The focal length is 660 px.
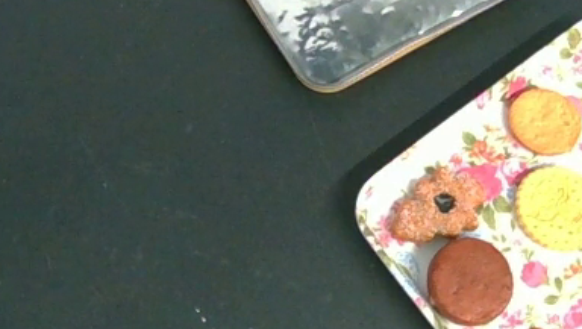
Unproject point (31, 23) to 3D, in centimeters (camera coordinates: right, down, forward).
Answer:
(-15.2, -8.3, 38.9)

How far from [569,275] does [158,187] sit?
0.227m

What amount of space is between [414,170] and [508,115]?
6.6 cm

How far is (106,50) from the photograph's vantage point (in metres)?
0.386

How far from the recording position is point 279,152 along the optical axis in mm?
371

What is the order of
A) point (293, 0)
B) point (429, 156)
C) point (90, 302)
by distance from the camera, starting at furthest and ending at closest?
point (293, 0)
point (429, 156)
point (90, 302)

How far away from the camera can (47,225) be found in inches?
13.93

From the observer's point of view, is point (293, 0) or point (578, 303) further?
point (293, 0)

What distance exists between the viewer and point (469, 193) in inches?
14.02

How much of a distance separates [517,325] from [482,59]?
0.156 metres

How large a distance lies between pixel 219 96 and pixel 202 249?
0.289ft

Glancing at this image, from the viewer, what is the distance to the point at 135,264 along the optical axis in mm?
349

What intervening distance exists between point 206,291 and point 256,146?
0.275 ft

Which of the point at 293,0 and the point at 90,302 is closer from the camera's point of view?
the point at 90,302

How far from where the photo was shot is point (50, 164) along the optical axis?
36.4cm

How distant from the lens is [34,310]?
34.0 cm

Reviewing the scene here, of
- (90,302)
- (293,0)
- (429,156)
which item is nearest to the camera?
(90,302)

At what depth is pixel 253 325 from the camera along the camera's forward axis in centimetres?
34.2

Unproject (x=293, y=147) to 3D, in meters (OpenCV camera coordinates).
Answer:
(0.002, -0.010, 0.372)

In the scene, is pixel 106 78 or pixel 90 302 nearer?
pixel 90 302

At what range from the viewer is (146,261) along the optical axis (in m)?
0.350

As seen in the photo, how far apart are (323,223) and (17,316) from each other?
0.532 ft

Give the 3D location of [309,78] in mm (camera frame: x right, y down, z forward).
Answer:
(11, -50, 381)
